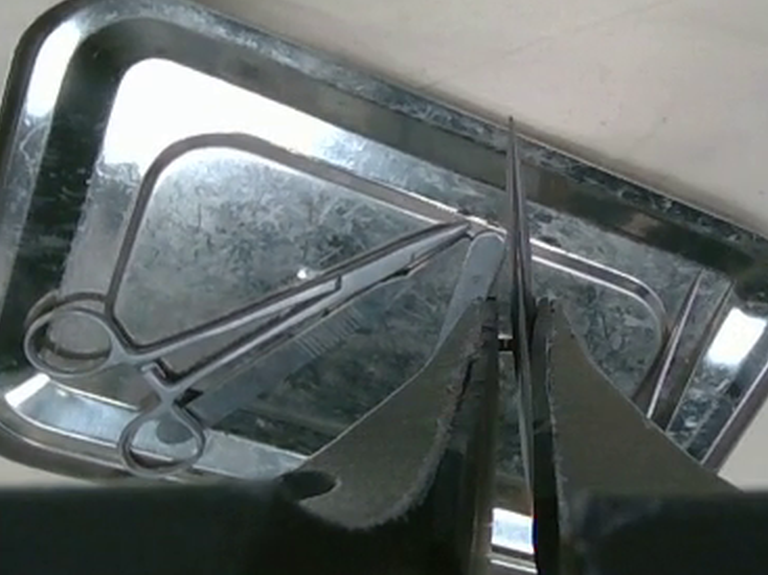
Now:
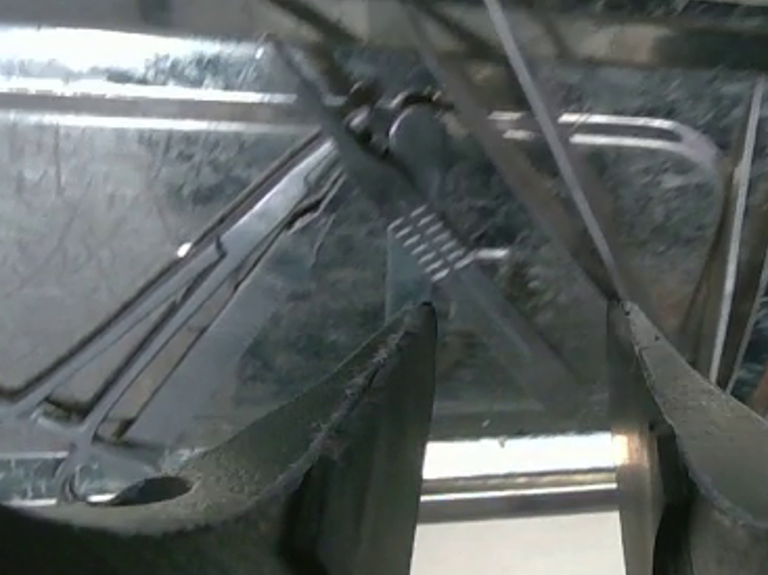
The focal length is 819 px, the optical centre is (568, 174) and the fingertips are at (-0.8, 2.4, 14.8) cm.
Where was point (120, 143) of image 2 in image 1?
[308, 192]
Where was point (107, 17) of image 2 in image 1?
[343, 118]
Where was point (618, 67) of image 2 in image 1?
[619, 235]
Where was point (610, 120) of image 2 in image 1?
[604, 268]
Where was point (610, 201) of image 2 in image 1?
[587, 323]
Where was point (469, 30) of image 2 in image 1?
[543, 187]
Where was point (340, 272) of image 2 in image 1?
[396, 321]
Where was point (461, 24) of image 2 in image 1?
[540, 181]
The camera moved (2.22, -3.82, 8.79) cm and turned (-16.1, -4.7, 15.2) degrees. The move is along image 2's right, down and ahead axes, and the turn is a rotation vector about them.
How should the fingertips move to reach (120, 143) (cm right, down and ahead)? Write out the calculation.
In image 1: (308, 192)
Lens distortion: small
Without the rotation = (308, 192) rotated by (16.1, 4.7, -15.2) degrees = (358, 22)
Parallax in x = 358 - 120 = 238 px
Pixels from centre = 358 - 568 = -210 px
Depth = (focal length * move right - pixels from centre * move ahead) / parallax = (819 * 2.22 - (-210) * 8.79) / 238 = (1818.18 - (-1845.9)) / 238 = 3664.08 / 238 = 15.4 cm
Right of the camera = (x - centre x) * depth / focal length = (120 - 568) * 15.4 / 819 = -8.4 cm
Down from the camera = (y - centre y) * depth / focal length = (143 - 174) * 15.4 / 819 = -0.6 cm
Offset = (right, down, depth) - fingertips = (-8.4, -0.6, 15.4) - (-0.8, 2.4, 14.8) = (-7.6, -3.0, 0.6) cm
Would the fingertips close on that exact spot? no
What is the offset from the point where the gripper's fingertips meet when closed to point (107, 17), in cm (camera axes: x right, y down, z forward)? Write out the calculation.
In image 1: (343, 118)
Lens distortion: small
Without the rotation = (343, 118) rotated by (16.1, 4.7, -15.2) degrees = (366, -62)
Parallax in x = 366 - 107 = 259 px
Pixels from centre = 366 - 568 = -202 px
Depth = (focal length * move right - pixels from centre * move ahead) / parallax = (819 * 2.22 - (-202) * 8.79) / 259 = (1818.18 - (-1775.58)) / 259 = 3593.76 / 259 = 13.9 cm
Right of the camera = (x - centre x) * depth / focal length = (107 - 568) * 13.9 / 819 = -7.8 cm
Down from the camera = (y - centre y) * depth / focal length = (17 - 174) * 13.9 / 819 = -2.7 cm
Offset = (right, down, depth) - fingertips = (-7.8, -2.7, 13.9) - (-0.8, 2.4, 14.8) = (-7.0, -5.1, -0.9) cm
Would the fingertips close on that exact spot? no
